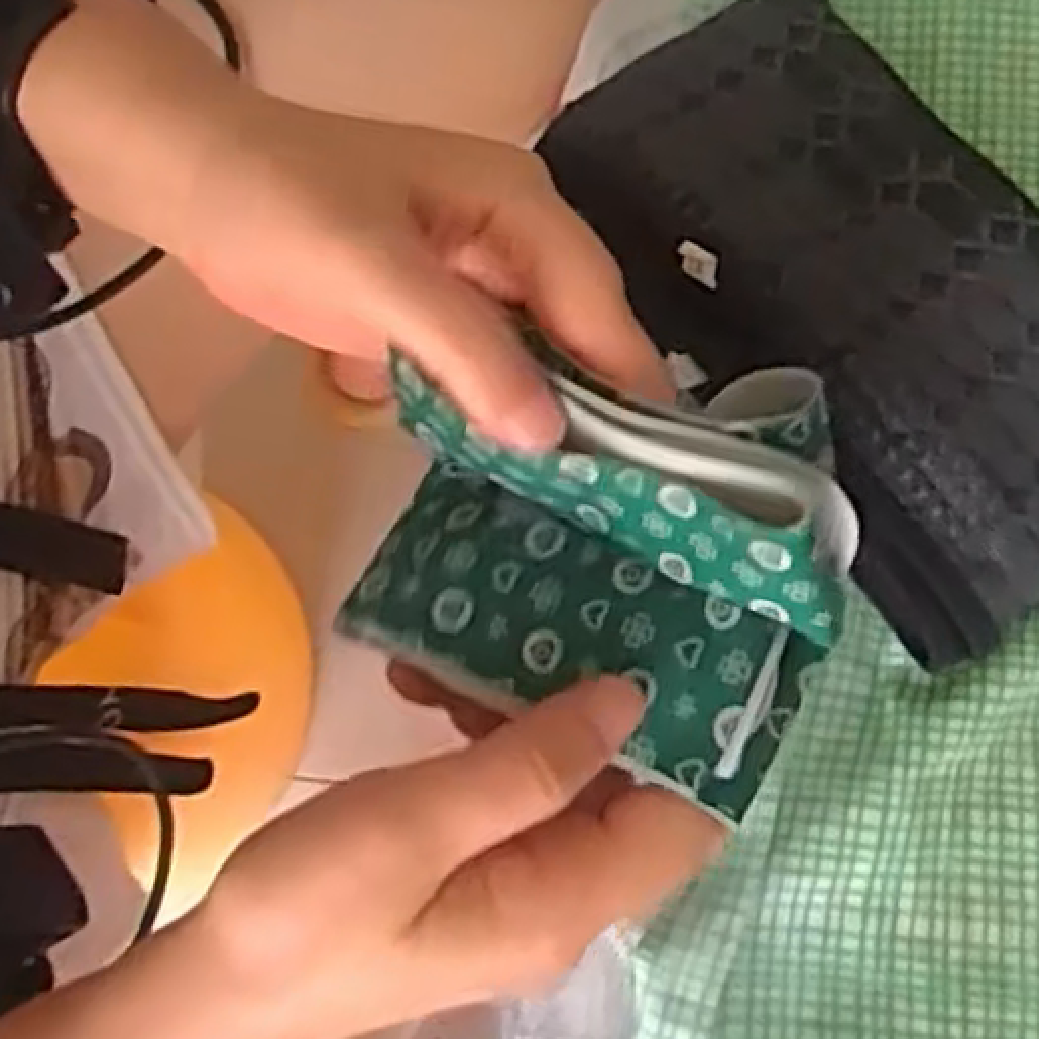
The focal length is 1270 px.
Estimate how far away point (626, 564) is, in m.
0.251
